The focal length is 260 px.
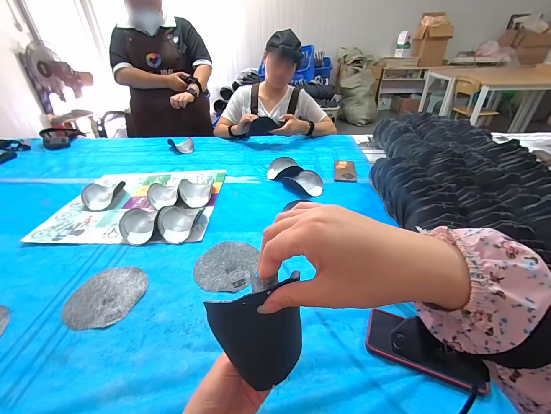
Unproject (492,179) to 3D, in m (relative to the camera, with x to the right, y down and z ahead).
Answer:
(0.526, -0.067, 0.628)

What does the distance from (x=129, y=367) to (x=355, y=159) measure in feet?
3.075

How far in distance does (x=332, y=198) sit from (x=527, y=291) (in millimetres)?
670

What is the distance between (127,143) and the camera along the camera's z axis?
50.03 inches

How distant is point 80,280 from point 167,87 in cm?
112.4

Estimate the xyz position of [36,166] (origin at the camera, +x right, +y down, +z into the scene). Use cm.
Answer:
(-101.9, -17.1, 110.3)

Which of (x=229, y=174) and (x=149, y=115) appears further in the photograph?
(x=149, y=115)

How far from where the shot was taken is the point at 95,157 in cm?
113.3

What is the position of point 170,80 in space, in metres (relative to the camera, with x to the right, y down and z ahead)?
(-0.543, -0.653, 1.333)

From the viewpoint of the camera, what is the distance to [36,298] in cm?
52.9

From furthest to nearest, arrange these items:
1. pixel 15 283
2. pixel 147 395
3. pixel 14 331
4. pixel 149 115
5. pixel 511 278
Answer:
pixel 149 115 → pixel 15 283 → pixel 14 331 → pixel 147 395 → pixel 511 278

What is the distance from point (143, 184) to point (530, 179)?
1.116m

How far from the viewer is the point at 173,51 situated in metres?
1.318

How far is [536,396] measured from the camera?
16.5cm

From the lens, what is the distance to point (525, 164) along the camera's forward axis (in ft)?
2.168

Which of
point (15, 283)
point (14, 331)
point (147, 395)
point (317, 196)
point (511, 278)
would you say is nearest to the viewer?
point (511, 278)

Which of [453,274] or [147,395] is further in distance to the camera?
[147,395]

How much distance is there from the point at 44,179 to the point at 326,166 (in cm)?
110.0

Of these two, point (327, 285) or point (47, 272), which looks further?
point (47, 272)

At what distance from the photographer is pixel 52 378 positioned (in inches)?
15.86

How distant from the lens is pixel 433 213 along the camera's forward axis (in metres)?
0.539

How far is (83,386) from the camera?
0.385 metres

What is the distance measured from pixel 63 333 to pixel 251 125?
913mm
